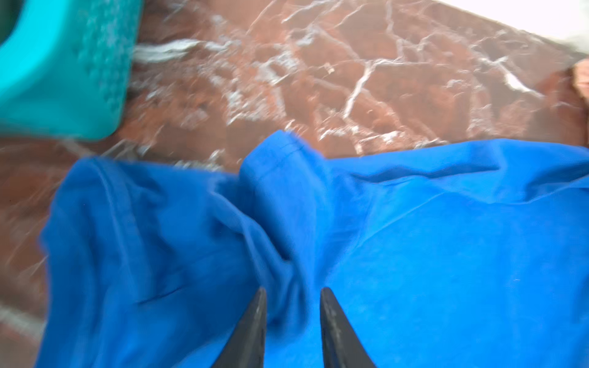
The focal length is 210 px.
Prompt: A puck slides from the blue cloth at pixel x=442, y=238 horizontally toward the right border of the image. Will it go over the image's central vertical line?
[a] no [b] yes
Response: [a] no

Prompt: If this image were displayed normally, would the part of the blue cloth at pixel x=442, y=238 show up on the left or right half?
[a] right [b] left
Response: [a] right

Prompt: If this photo were printed and then turned round through a half circle, which side would the teal plastic basket at pixel x=52, y=81 be on, right or left?
[a] left [b] right
Response: [b] right

